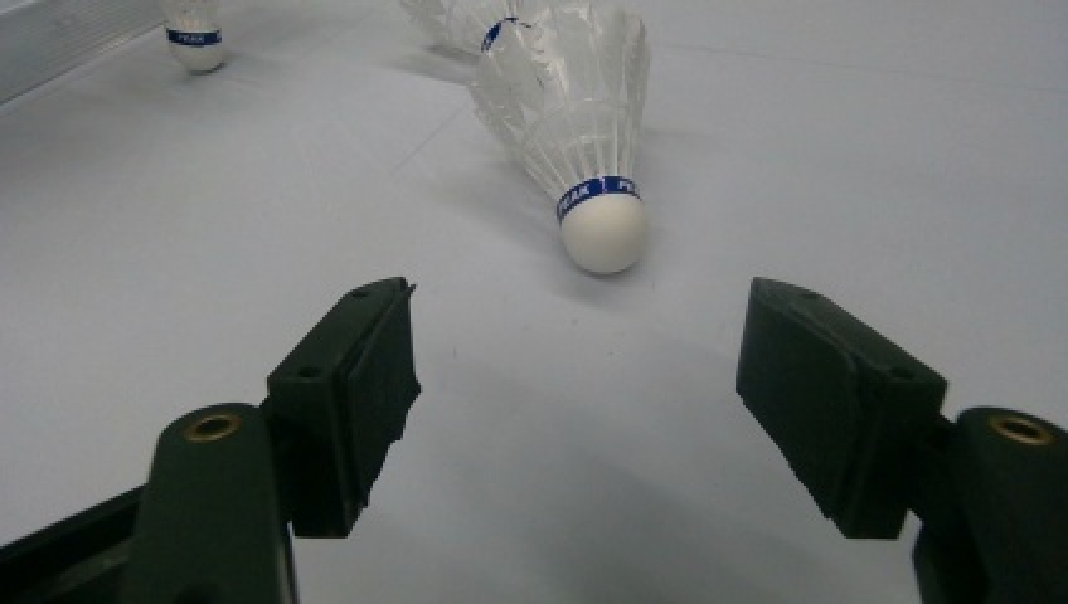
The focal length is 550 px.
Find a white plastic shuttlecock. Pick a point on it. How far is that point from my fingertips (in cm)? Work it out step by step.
Where the fingertips would meet: at (576, 333), depth ≈ 11.2 cm
White plastic shuttlecock: at (557, 89), depth ≈ 16.2 cm
Forward = object depth - fingertip depth = 16.2 - 11.2 = 5.0 cm
Right of the fingertips ≈ -0.1 cm
Down from the fingertips ≈ -7.0 cm
Total distance = sqrt(forward^2 + right^2 + down^2) = sqrt(5.0^2 + (-0.1)^2 + (-7.0)^2) = 8.6 cm
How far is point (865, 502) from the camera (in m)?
0.07
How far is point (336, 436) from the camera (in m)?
0.07
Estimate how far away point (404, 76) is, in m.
0.27
